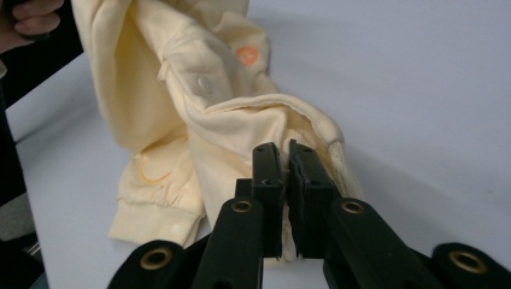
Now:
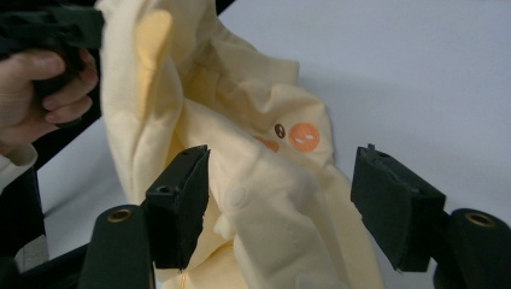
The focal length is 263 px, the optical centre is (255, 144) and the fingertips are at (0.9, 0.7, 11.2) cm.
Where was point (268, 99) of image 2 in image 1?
[219, 22]
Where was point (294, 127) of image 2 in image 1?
[239, 49]
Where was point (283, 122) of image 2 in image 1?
[232, 44]
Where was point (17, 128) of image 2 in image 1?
out of view
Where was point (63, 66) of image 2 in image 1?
out of view
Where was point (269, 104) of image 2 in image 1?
[219, 26]
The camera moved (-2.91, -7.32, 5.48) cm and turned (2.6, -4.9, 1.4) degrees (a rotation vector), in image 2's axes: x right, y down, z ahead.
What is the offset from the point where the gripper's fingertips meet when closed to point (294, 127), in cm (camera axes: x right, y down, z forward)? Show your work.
In image 1: (239, 49)
Lens distortion: small
With the camera's turn undone = (239, 49) rotated by (-2.6, 4.9, -1.4) degrees = (259, 63)
Parallax in y = 63 - 127 = -64 px
Pixels from centre = 63 - 144 = -81 px
Depth = (focal length × move down - pixels from centre × move ahead) / parallax = (263 × (-7.32) - (-81) × 5.48) / (-64) = (-1925.16 - (-443.88)) / (-64) = -1481.28 / (-64) = 23.1 cm
Right of the camera = (x - centre x) × depth / focal length = (294 - 255) × 23.1 / 263 = 3.4 cm
Down from the camera = (y - centre y) × depth / focal length = (127 - 144) × 23.1 / 263 = -1.5 cm
Offset = (right, down, depth) - fingertips = (3.4, -1.5, 23.1) - (0.9, 0.7, 11.2) = (2.5, -2.2, 11.9) cm
If I closed now, would that point be between the fingertips? no
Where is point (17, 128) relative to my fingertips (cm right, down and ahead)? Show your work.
In image 1: out of view, so can't triangulate
Estimated depth ≈ 24.3 cm
Right of the camera ≈ -22.2 cm
Down from the camera ≈ -1.5 cm
Offset = (right, down, depth) - fingertips = (-22.2, -1.5, 24.3) - (0.9, 0.7, 11.2) = (-23.1, -2.2, 13.1) cm
If I closed now, would that point be between the fingertips? no
